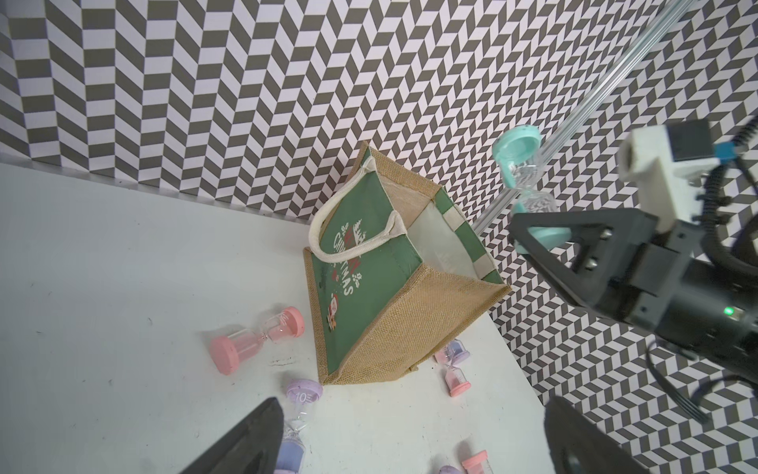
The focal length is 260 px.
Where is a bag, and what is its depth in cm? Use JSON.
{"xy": [406, 280], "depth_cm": 28.5}
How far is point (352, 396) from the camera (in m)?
0.389
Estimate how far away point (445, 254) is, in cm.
47.5
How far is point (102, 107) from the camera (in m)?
0.342
